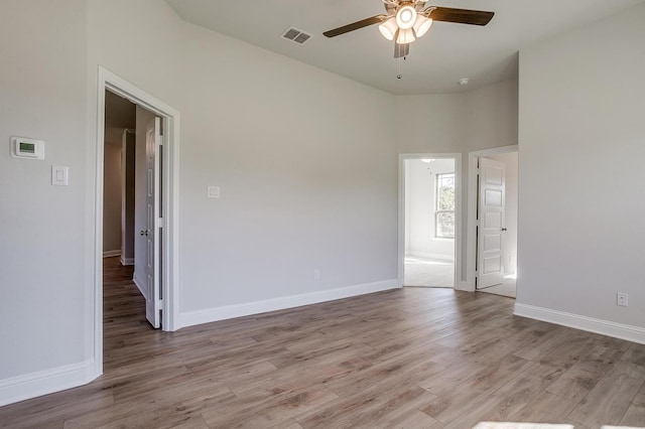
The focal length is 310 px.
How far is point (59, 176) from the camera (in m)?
2.053
